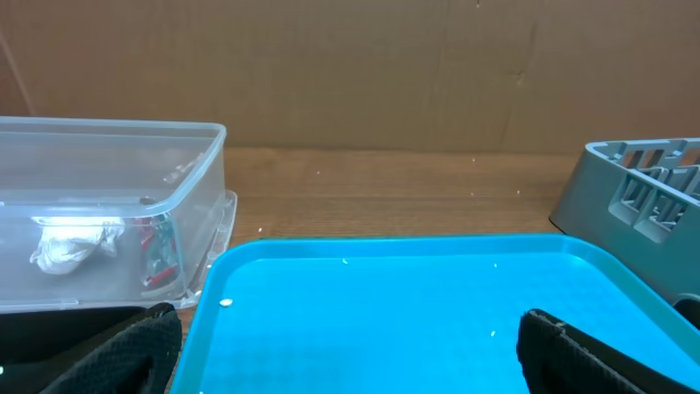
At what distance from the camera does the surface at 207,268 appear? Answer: 0.334 metres
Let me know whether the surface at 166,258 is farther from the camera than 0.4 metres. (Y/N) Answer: N
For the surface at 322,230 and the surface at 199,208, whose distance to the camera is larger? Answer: The surface at 322,230
